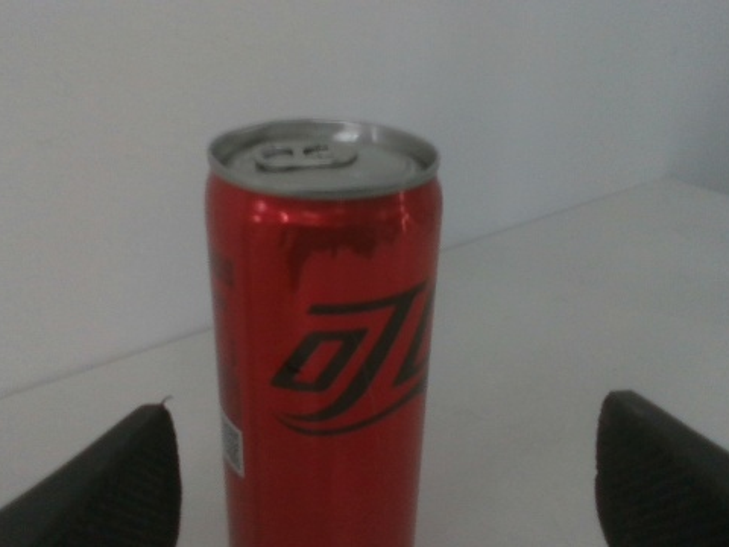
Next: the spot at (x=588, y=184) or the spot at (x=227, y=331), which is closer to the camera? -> the spot at (x=227, y=331)
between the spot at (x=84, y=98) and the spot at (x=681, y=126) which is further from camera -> the spot at (x=681, y=126)
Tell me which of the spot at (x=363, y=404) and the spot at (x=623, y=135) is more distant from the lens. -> the spot at (x=623, y=135)
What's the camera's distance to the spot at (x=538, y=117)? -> about 46.6 cm
